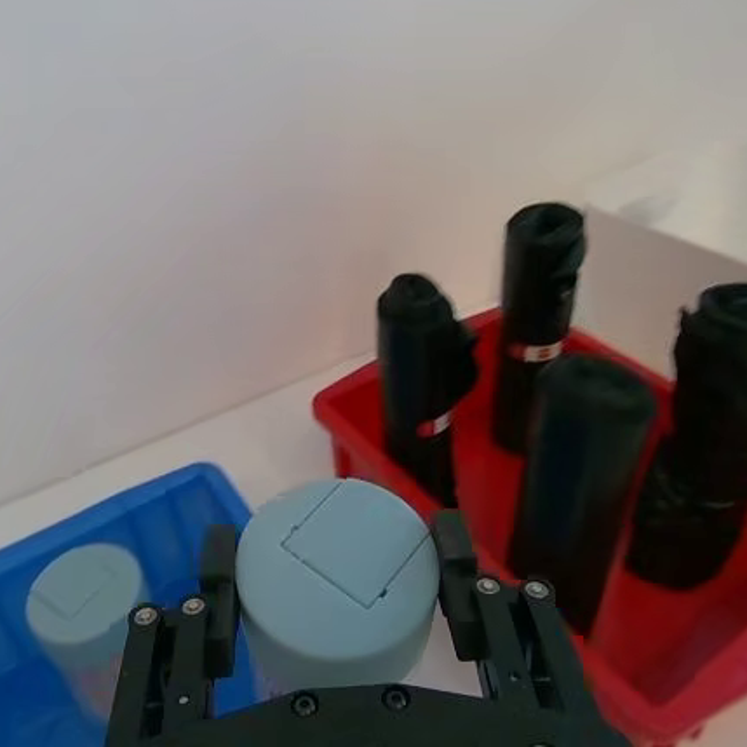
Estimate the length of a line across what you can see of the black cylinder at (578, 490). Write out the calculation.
True size ≈ 4.0 cm
Endpoints: (524, 475), (627, 505)
Size in pixels = √((627 − 524)² + (505 − 475)²) = 107 px
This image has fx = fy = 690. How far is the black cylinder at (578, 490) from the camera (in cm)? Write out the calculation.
Depth = focal length × true size ÷ size in pixels = 690 × 4.0 ÷ 107 = 25.8 cm
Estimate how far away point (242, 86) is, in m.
0.41
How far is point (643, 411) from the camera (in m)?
0.25
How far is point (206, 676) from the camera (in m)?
0.15
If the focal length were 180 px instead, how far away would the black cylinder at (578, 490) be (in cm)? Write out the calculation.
Depth = focal length × true size ÷ size in pixels = 180 × 4.0 ÷ 107 = 6.7 cm
